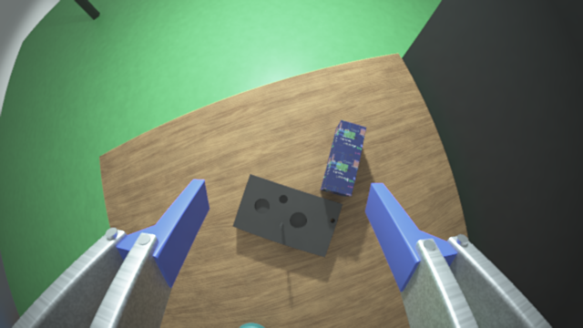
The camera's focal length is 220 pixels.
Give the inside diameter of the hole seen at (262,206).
3.4 cm.
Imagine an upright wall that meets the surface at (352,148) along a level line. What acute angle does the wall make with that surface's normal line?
0°.
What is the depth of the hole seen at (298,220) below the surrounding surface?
1.6 cm.
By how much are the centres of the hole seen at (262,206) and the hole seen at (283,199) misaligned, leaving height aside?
4.9 cm.
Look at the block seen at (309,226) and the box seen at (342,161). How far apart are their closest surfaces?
1.6 cm.
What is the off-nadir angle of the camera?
9°.
